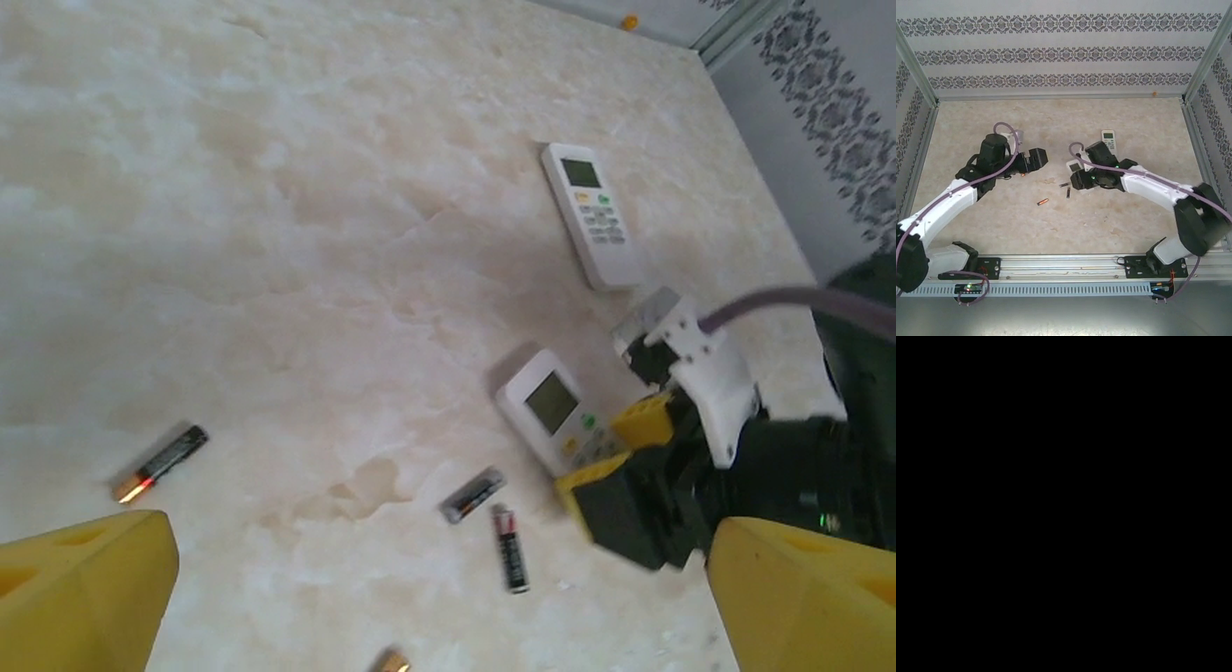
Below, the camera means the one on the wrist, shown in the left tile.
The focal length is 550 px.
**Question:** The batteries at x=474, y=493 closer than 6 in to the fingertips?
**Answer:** No.

